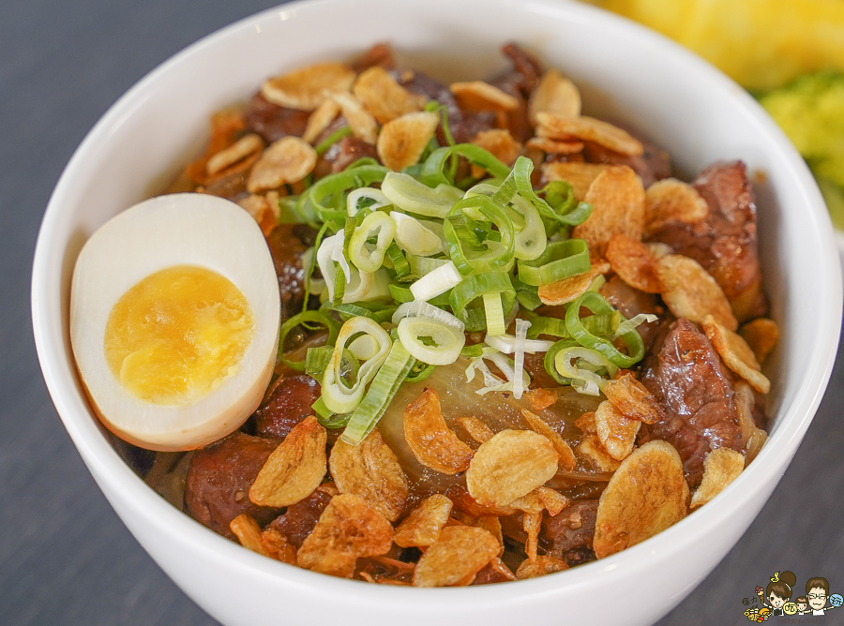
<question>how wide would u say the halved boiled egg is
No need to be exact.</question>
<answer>Roughly 4cm.</answer>
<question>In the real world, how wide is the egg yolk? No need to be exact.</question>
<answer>Roughly 3cm.</answer>
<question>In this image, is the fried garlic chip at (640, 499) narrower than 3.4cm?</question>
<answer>Yes.</answer>
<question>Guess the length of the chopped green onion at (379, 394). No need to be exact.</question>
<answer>Roughly 2cm.</answer>
